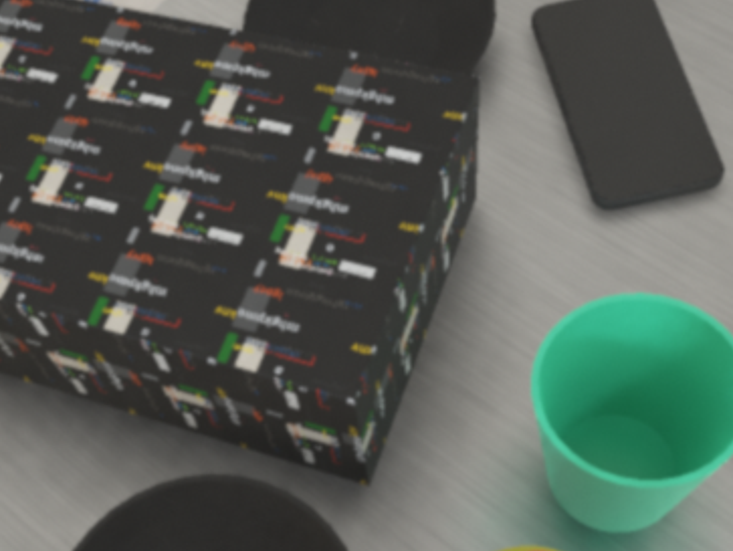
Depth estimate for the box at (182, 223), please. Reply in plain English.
Its depth is about 52.5 centimetres.
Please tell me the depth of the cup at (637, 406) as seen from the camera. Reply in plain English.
The camera is 55.3 centimetres from the cup at (637, 406).
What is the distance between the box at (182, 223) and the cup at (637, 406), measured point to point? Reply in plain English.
I'd say 22.9 centimetres.
